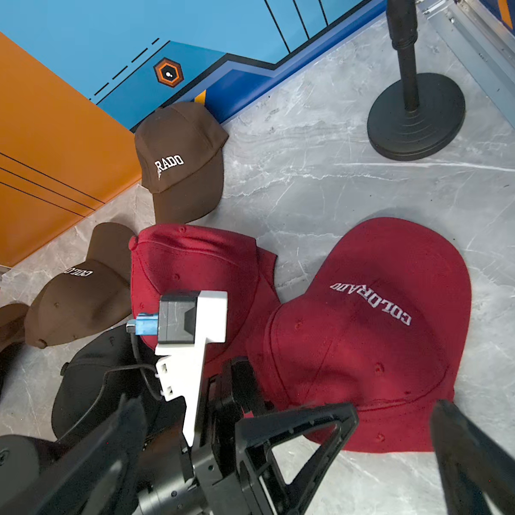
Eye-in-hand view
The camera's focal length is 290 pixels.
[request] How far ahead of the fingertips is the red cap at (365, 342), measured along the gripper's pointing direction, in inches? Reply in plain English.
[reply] Measured along the approach axis, the fingertips are short of the red cap at (365, 342) by 4.3 inches.
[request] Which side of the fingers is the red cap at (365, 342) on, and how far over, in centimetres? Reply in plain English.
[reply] Measured sideways from the fingers, the position of the red cap at (365, 342) is 6.0 centimetres right.
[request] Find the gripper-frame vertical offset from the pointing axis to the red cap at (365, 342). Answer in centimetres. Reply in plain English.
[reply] The up/down offset of the red cap at (365, 342) from the tool axis, in the end effector's frame, is 7.1 centimetres down.
